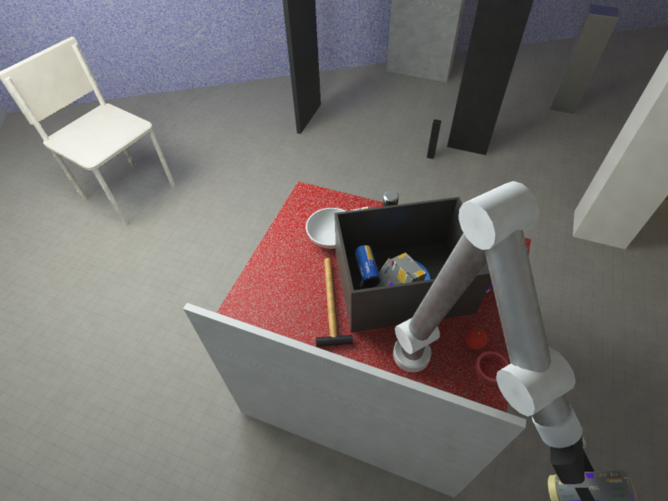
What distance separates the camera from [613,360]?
203.0cm

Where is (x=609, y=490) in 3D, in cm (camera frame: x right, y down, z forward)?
(46.0, 40.1, 74.2)

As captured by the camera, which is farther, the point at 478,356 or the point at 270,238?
the point at 270,238

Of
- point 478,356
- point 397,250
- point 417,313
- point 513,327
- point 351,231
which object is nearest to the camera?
point 513,327

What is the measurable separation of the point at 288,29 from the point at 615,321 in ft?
7.627

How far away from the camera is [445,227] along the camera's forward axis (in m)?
1.504

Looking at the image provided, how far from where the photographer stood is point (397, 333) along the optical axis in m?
1.214

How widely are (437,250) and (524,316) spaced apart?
0.865 meters

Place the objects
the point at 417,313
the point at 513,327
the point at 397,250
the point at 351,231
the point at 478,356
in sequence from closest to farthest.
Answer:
the point at 513,327 → the point at 417,313 → the point at 478,356 → the point at 351,231 → the point at 397,250

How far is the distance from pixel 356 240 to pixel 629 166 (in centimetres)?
145.8

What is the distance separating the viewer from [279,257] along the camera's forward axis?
155.1 centimetres

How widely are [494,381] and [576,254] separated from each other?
4.933 feet

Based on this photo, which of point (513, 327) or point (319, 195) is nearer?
point (513, 327)

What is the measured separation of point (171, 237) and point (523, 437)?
6.706 feet

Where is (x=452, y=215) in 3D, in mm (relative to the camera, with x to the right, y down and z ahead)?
(391, -114, 1462)

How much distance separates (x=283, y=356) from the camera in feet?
4.059

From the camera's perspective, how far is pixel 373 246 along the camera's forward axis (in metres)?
1.526

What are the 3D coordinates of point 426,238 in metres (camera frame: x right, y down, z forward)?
(0.319, -0.042, 1.534)

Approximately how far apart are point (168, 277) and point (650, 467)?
92.06 inches

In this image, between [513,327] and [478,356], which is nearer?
[513,327]

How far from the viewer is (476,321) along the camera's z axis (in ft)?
4.518

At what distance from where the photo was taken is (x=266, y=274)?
1.508 meters

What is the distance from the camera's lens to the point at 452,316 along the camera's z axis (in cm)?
138.1
